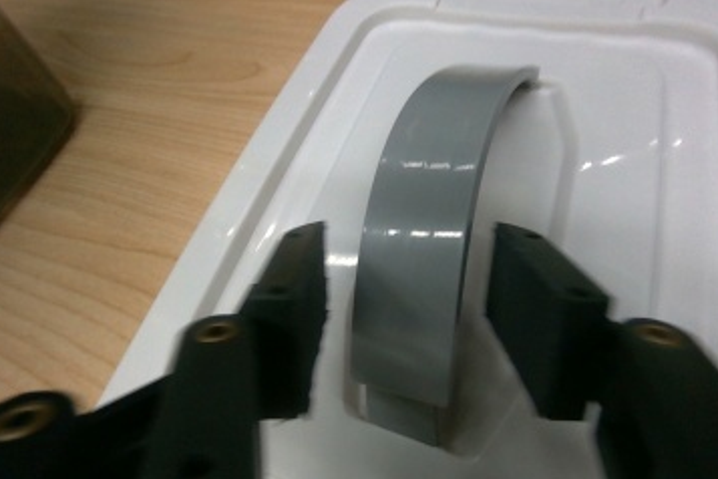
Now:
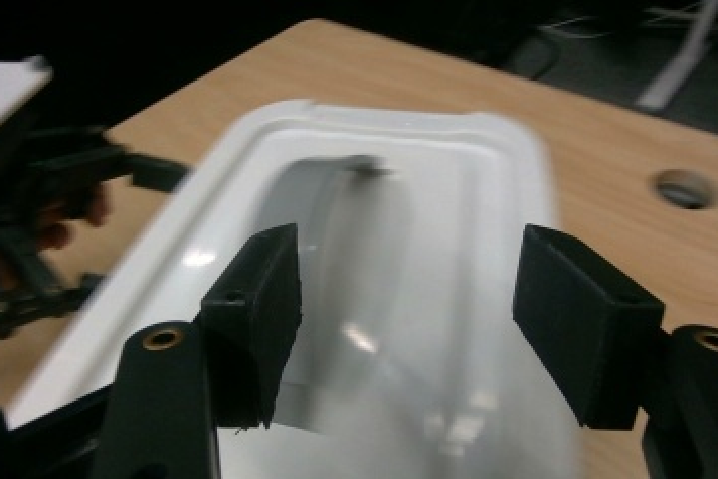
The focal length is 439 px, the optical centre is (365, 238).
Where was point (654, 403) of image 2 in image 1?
on the gripper
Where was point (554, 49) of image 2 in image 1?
out of view
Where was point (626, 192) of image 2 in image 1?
out of view
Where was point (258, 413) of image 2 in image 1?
on the gripper
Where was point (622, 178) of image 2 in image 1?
out of view
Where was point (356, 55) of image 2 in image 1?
out of view
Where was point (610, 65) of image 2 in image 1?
out of view
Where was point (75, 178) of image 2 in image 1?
out of view
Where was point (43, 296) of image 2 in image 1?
out of view
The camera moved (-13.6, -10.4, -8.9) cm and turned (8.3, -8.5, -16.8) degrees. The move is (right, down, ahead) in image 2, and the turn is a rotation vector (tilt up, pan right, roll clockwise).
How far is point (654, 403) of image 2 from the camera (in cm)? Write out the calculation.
In image 1: it moves with the camera, so can't triangulate
Estimated depth ~ 6.8 cm
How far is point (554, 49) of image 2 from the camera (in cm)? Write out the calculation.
In image 1: out of view, so can't triangulate
Estimated depth ~ 173.3 cm
